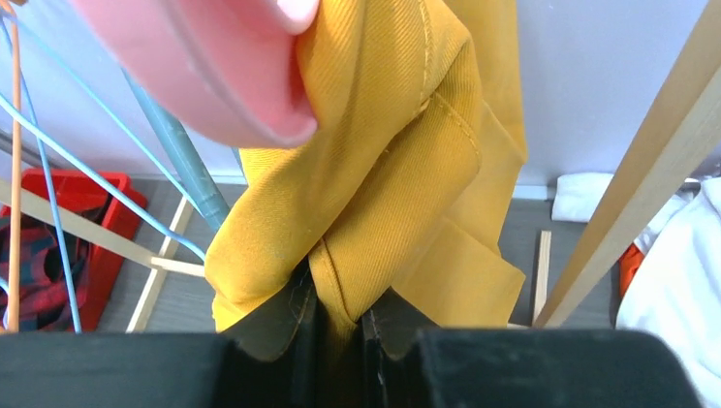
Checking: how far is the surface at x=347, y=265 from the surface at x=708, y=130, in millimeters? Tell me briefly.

Approximately 107mm.

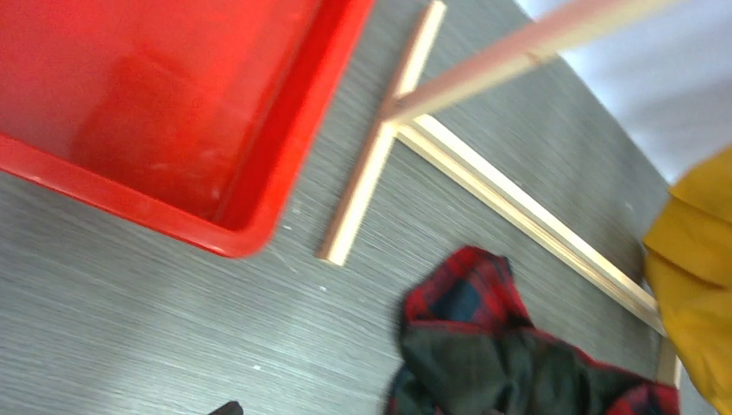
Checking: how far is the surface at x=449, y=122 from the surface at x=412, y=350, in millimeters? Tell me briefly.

Approximately 210mm.

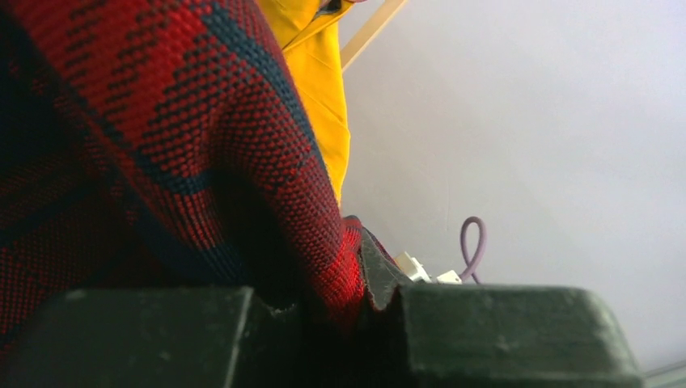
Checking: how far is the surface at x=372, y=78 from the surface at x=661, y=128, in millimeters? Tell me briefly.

Approximately 543mm.

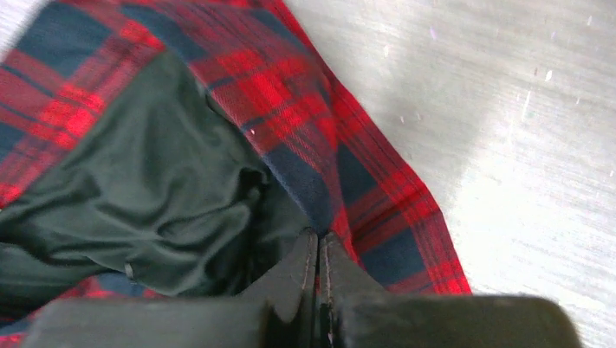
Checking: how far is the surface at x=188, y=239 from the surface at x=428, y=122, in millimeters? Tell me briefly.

Approximately 189mm.

